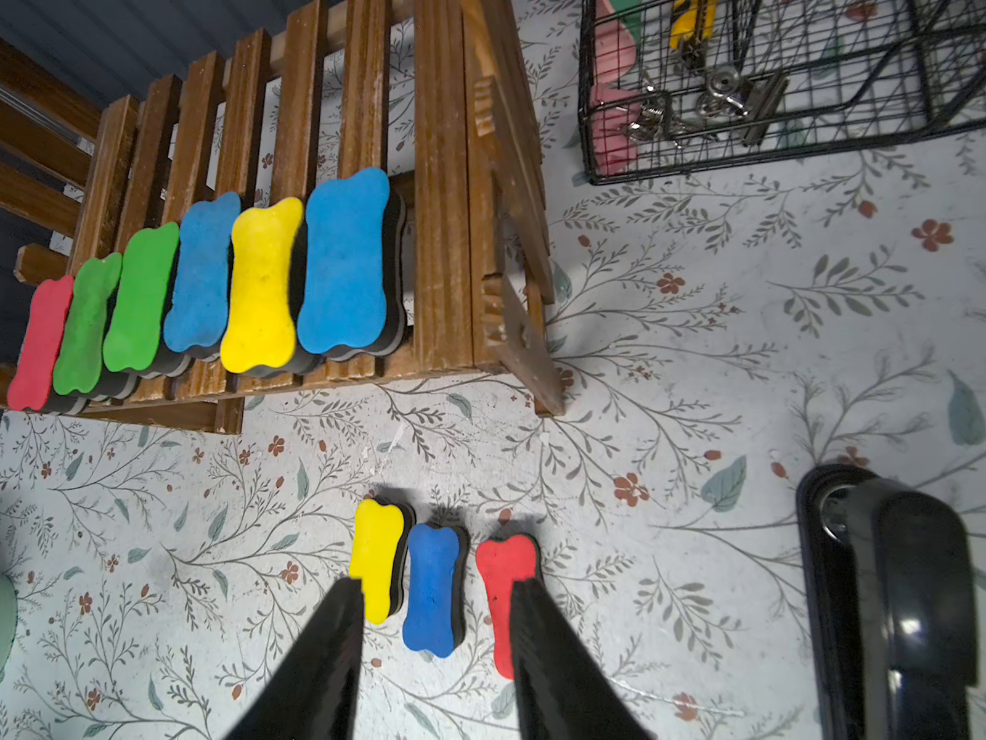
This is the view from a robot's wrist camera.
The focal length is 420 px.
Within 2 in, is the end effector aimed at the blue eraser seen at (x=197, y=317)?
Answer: nope
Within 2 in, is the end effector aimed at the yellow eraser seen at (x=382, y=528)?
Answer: nope
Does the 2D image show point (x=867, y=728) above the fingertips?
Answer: nope
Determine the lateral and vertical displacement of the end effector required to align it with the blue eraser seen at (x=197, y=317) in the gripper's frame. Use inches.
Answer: 4.4 in to the left, then 0.8 in up
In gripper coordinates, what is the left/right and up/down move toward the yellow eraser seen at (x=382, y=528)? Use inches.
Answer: 1.7 in to the left, then 5.5 in down
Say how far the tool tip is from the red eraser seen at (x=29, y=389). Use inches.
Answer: 10.2 in
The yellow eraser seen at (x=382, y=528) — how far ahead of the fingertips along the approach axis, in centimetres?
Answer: 15.1 cm
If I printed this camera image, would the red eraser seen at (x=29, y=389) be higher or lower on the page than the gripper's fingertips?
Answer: higher
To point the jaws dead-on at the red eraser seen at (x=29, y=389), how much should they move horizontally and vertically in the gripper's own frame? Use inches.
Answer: 8.8 in to the left, then 0.9 in down
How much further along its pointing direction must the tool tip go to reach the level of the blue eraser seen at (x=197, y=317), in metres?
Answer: 0.113 m
